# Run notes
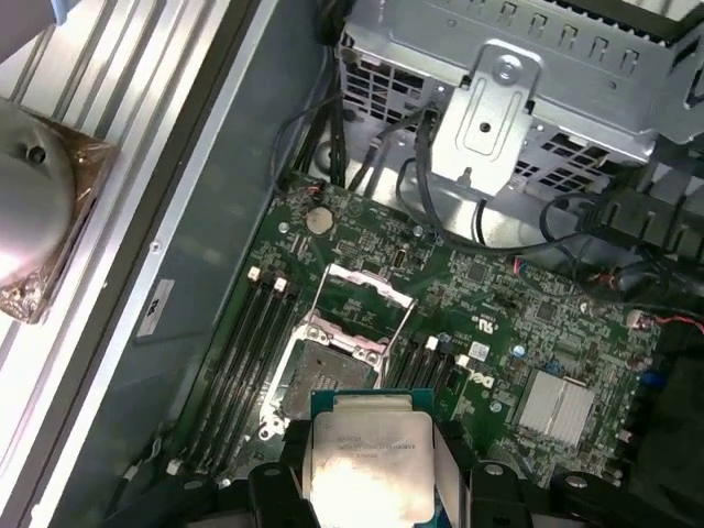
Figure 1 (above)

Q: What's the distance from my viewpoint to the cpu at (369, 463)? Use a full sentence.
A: Measured from the camera, the cpu at (369, 463) is 15.0 cm away.
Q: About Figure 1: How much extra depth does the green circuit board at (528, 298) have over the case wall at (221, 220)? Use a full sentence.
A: How much farther the green circuit board at (528, 298) is than the case wall at (221, 220) from the camera: 7.0 cm.
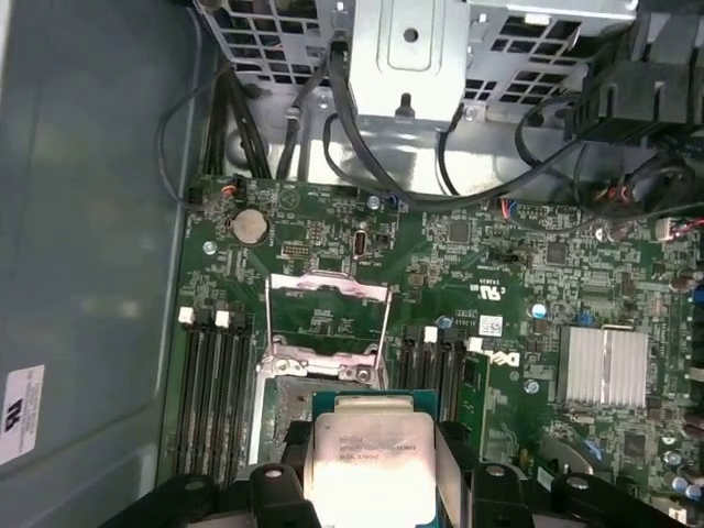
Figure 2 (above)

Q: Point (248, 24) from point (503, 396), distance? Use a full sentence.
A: Point (248, 24) and point (503, 396) are 24.1 cm apart.
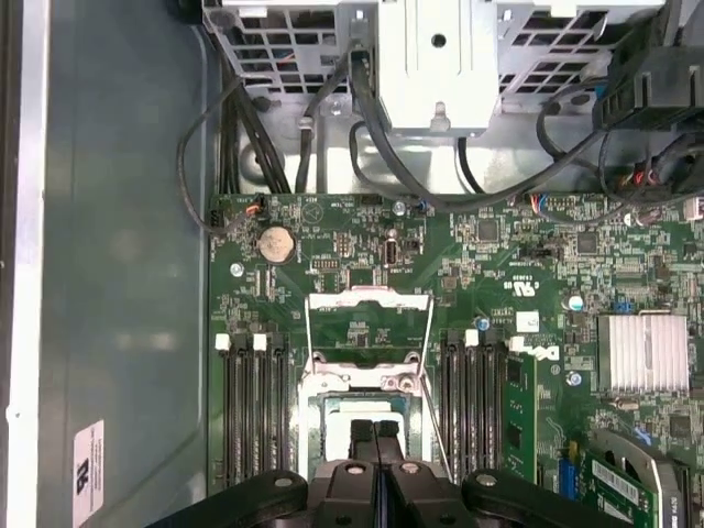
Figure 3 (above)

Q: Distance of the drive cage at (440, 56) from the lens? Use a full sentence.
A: The depth of the drive cage at (440, 56) is 17.5 cm.
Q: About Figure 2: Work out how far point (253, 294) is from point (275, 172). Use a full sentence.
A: The straight-line distance between point (253, 294) and point (275, 172) is 8.0 cm.
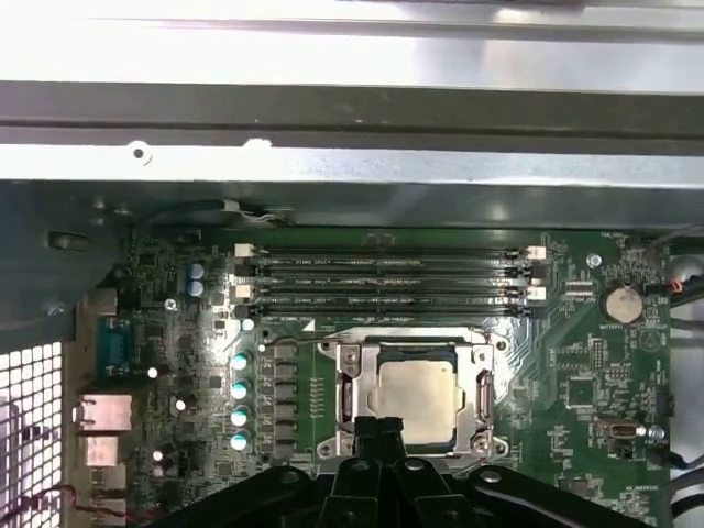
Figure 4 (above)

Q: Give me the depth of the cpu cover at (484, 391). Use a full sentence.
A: In this image, the depth of the cpu cover at (484, 391) is roughly 22.9 cm.
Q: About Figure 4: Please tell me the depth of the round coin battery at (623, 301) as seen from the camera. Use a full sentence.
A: The camera sees the round coin battery at (623, 301) at a depth of 23.2 cm.
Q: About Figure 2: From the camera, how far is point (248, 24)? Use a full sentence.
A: Point (248, 24) lies at roughly 21.4 cm from the camera.
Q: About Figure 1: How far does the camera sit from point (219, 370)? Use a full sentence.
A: The camera is separated from point (219, 370) by 31.9 cm.
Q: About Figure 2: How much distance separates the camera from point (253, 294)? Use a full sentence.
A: Measured from the camera, point (253, 294) is 25.7 cm away.
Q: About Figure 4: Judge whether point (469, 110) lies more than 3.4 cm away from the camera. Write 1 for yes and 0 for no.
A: 1
